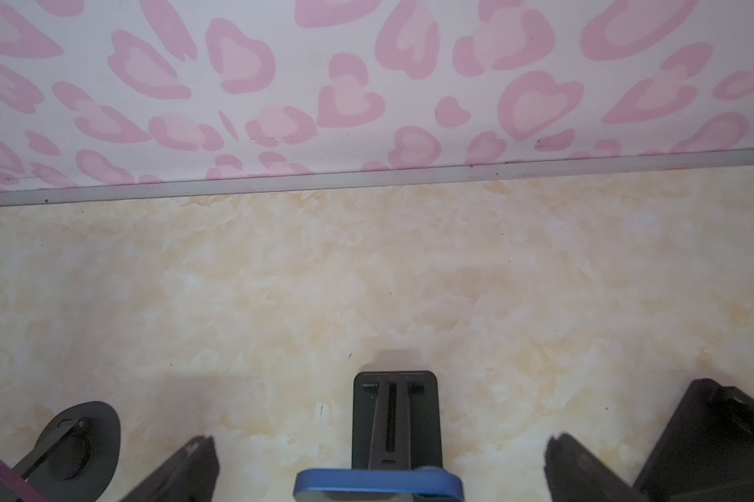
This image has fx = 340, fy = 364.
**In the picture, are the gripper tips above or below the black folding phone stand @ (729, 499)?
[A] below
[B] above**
B

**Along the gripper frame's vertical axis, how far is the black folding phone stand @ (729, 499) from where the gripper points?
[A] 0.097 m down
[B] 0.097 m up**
A

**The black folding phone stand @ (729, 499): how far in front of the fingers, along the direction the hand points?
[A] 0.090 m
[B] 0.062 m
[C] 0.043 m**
C

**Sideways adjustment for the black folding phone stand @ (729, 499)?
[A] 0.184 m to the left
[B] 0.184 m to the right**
B

